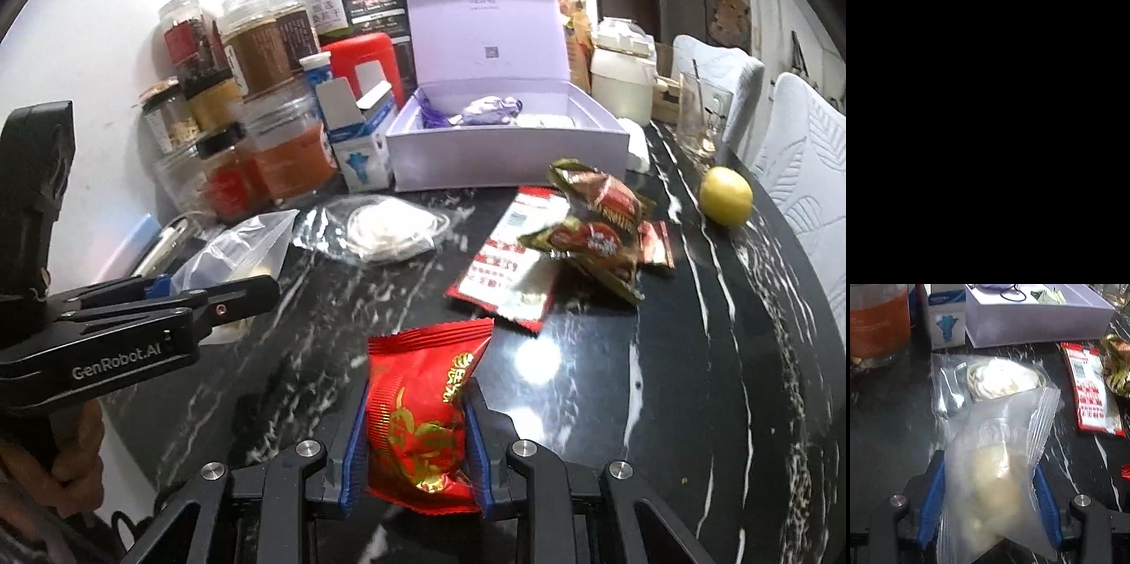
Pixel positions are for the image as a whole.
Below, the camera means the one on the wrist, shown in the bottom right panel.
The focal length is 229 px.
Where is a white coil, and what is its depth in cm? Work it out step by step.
Position in the image: (996, 380)
Opposite edges: (968, 384), (1032, 369)
Size in pixels = sqrt((1032 - 968)**2 + (384 - 369)**2) = 66 px
Actual size ~ 6.7 cm
Depth = focal length * actual size / size in pixels = 229 * 6.7 / 66 = 23.2 cm
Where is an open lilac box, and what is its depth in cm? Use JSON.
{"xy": [1026, 310], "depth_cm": 25.0}
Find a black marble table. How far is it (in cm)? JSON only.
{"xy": [884, 421], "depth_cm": 18.7}
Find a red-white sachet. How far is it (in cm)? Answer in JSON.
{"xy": [1093, 392], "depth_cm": 23.1}
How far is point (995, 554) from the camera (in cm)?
12.9
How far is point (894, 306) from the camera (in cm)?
19.3
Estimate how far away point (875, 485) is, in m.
0.149
